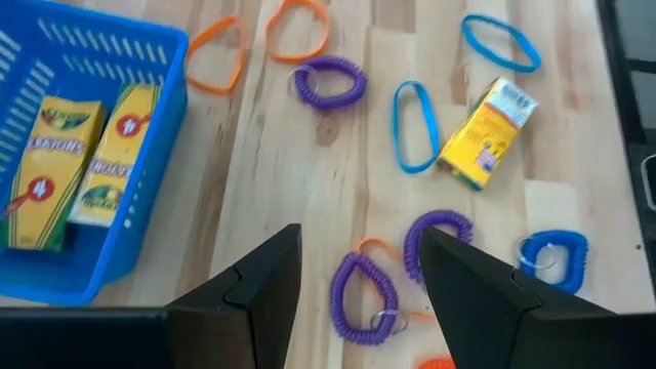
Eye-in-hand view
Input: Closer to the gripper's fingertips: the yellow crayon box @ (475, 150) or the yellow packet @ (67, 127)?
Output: yellow crayon box
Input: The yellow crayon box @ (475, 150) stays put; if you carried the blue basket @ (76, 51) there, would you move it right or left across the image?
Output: right
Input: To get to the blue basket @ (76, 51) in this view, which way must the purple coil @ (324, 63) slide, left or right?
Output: left
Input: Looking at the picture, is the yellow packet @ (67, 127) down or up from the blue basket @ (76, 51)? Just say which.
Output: down
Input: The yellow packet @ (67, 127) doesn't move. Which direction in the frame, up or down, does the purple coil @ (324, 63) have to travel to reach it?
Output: down
